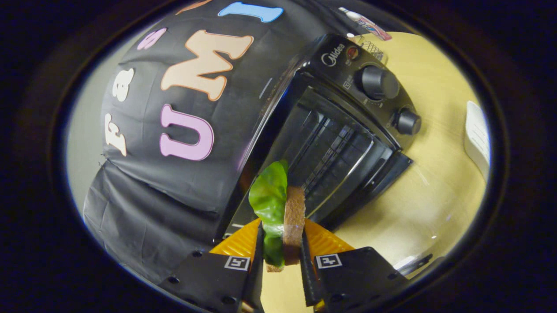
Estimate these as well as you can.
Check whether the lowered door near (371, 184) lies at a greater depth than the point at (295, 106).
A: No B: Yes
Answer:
B: Yes
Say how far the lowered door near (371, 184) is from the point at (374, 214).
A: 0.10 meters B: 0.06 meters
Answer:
B: 0.06 meters
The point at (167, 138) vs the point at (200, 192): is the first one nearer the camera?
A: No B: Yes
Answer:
B: Yes
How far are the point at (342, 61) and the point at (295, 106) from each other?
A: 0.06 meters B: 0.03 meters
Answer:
A: 0.06 meters
